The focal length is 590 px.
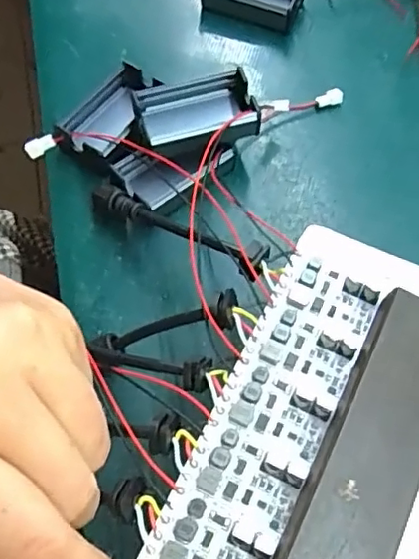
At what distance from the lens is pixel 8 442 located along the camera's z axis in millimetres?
141

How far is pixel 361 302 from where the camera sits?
213mm

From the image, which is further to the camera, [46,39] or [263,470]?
[46,39]

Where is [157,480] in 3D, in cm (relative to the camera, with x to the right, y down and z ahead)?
(-1.6, 6.3, 18.5)

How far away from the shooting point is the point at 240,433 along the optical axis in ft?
0.632

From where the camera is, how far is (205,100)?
0.933 feet

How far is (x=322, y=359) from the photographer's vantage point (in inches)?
8.02

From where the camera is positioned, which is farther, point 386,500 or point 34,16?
point 34,16

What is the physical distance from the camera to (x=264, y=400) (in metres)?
0.197

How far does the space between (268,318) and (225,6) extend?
0.660 ft

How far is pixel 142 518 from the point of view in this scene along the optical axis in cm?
18.1

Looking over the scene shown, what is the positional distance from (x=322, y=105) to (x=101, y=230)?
13.0 centimetres

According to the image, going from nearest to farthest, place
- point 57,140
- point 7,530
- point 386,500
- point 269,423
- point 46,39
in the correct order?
1. point 7,530
2. point 386,500
3. point 269,423
4. point 57,140
5. point 46,39

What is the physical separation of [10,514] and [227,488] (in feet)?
0.240

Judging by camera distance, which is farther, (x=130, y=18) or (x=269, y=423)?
(x=130, y=18)

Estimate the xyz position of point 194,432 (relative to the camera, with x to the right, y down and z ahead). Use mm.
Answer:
(-5, 50, 193)

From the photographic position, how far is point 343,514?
16.9 centimetres

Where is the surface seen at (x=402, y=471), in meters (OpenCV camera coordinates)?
(0.059, 0.059, 0.177)

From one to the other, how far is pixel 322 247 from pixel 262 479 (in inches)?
3.47

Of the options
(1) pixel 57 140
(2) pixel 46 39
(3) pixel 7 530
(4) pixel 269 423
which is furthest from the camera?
(2) pixel 46 39

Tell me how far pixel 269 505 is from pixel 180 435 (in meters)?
0.036

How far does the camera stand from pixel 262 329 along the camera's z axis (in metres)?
0.209

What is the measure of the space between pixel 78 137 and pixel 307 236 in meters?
0.120
